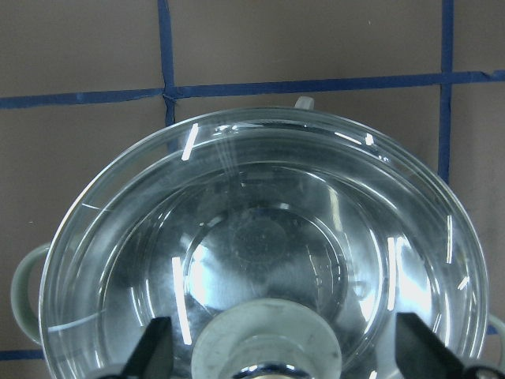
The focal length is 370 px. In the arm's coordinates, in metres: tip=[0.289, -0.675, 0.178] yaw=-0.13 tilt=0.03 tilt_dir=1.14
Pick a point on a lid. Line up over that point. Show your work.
Lid: at (263, 240)
Where the gripper would land: (281, 322)
Gap right in the image ≈ -0.004 m
Gap up in the image ≈ 0.010 m
Image right, in the arm's axes = (cos(yaw), sin(yaw)) = (cos(-0.13), sin(-0.13)) = (0.992, -0.130)
Image up, in the arm's axes = (-sin(yaw), cos(yaw)) = (0.130, 0.992)
Move = gap right · image right + gap up · image up = -0.004 · (0.992, -0.130) + 0.010 · (0.130, 0.992) = (-0.003, 0.010) m
Goal = tip + move = (0.289, -0.675) + (-0.003, 0.010) = (0.286, -0.665) m
Length of the move = √((-0.003)² + 0.010²) = 0.010 m
Lined up to begin with (within 0.02 m)? 0.010 < 0.02, so yes
